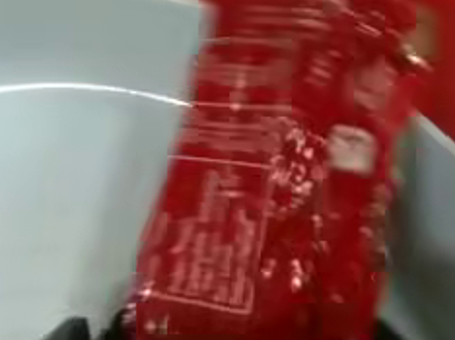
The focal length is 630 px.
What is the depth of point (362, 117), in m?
0.088
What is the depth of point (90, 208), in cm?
11.1
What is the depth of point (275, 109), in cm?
8.9
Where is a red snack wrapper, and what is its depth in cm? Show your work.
Pixel: (261, 253)
Edges: (154, 212), (382, 261)
Size in pixels = √((382 - 154)² + (261 - 212)²) = 233 px
Physical size ≈ 3.1 cm
Distance from the camera = focal length × physical size / size in pixels = 630 × 3.1 / 233 = 8.4 cm
